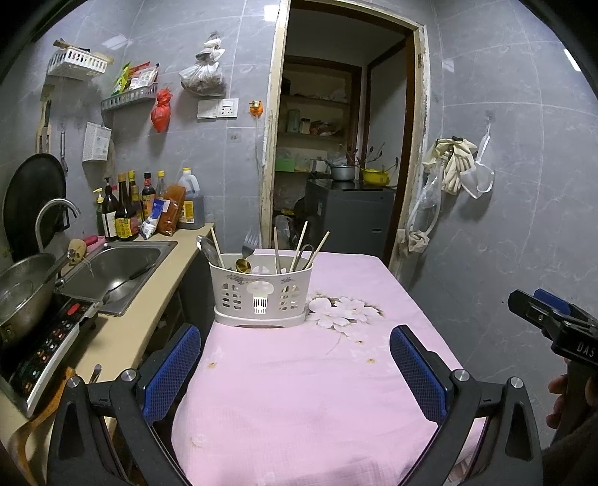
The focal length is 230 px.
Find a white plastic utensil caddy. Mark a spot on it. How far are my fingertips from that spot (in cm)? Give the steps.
Where the fingertips would meet: pixel (294, 320), depth ~ 13.1 cm
White plastic utensil caddy: pixel (264, 299), depth ~ 40.3 cm
Forward = object depth - fingertip depth = 40.3 - 13.1 = 27.2 cm
Right of the fingertips ~ -5.4 cm
Down from the fingertips ~ 3.4 cm
Distance = sqrt(forward**2 + right**2 + down**2) = sqrt(27.2**2 + (-5.4)**2 + 3.4**2) = 27.9 cm
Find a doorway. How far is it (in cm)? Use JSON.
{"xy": [368, 112], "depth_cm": 170.3}
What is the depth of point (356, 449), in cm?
21.5
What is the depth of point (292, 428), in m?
0.245
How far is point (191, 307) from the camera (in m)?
1.122
